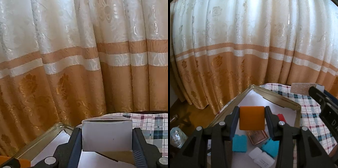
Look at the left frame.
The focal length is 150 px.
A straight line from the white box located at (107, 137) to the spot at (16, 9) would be 56.8 cm long.
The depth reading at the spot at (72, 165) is 8.1 cm.
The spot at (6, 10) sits 46.7 cm from the camera.
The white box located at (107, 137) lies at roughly 10.8 cm from the camera.
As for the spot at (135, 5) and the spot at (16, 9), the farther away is the spot at (16, 9).
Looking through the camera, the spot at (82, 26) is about 38.5 cm away.
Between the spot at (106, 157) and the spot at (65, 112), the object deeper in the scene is the spot at (65, 112).
